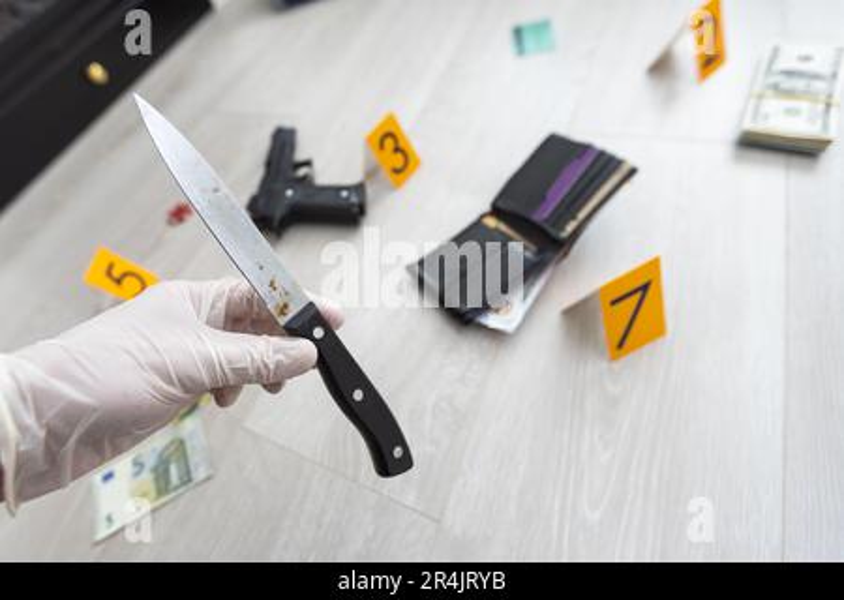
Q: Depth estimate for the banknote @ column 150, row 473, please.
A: 51.0 cm
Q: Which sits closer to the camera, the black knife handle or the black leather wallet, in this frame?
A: the black knife handle
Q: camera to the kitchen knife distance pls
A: 40.5 cm
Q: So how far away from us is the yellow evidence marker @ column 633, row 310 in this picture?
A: 48.8 cm
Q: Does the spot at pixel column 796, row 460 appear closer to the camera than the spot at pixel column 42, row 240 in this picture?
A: yep
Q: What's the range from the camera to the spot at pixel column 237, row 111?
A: 75.9 cm
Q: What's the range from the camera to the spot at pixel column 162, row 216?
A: 67.3 cm
